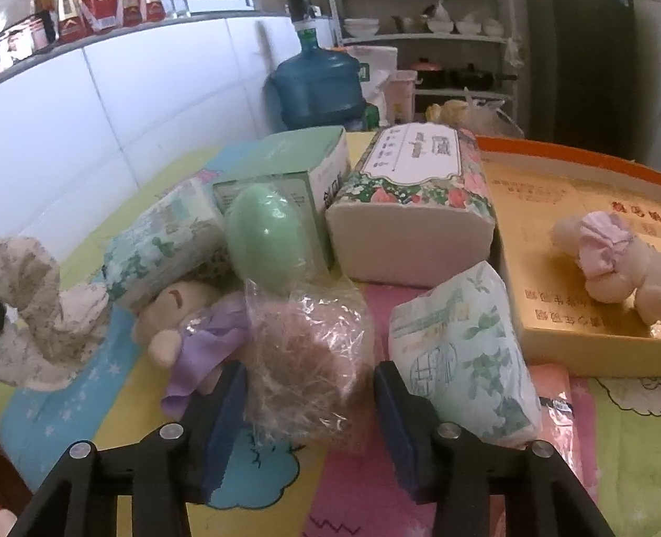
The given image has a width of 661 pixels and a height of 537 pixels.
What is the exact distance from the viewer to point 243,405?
100 millimetres

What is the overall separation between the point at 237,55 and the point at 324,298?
816 mm

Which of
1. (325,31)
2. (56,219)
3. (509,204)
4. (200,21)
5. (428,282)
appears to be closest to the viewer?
(428,282)

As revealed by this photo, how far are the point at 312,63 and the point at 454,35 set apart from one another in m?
1.122

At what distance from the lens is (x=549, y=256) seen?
17.6 centimetres

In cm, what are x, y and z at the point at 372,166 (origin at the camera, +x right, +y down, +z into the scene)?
(2.4, -5.8, 17.8)

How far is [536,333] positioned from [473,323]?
28 millimetres

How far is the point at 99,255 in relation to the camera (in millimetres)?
288

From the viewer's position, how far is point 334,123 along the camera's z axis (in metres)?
0.867

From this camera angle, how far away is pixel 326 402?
0.337 feet

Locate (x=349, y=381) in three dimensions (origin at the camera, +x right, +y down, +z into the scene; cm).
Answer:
(0.7, 3.8, 10.5)

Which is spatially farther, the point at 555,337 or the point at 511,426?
the point at 555,337

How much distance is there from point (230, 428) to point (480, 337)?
89 millimetres

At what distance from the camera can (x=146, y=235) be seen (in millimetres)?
151

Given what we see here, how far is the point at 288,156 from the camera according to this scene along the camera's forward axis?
0.187m

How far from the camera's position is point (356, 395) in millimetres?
105
